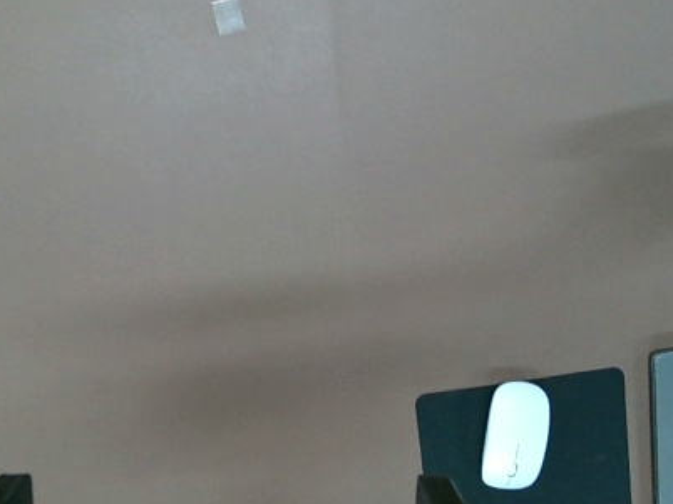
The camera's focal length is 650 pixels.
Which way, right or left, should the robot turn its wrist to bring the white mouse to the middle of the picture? Right
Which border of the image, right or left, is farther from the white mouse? Left
